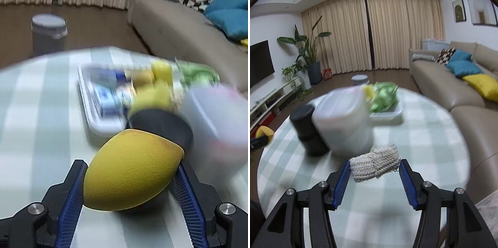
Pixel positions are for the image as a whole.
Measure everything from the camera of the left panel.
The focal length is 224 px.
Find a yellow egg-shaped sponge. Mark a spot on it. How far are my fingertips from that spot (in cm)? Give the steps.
Where the fingertips would meet: pixel (129, 166), depth ≈ 13.1 cm
Yellow egg-shaped sponge: pixel (132, 172), depth ≈ 9.9 cm
Ahead = object depth - fingertip depth = 9.9 - 13.1 = -3.2 cm
Right of the fingertips ≈ 0.1 cm
Down from the fingertips ≈ -0.6 cm
Distance = √(ahead² + right² + down²) = √((-3.2)² + 0.1² + (-0.6)²) = 3.3 cm
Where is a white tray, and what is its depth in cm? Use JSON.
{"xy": [92, 109], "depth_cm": 34.2}
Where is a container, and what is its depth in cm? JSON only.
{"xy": [222, 127], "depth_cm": 21.5}
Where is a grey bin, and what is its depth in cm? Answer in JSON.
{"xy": [48, 31], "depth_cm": 115.0}
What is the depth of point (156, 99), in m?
0.330
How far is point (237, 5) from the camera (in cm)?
144.4
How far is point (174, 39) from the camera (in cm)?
130.7
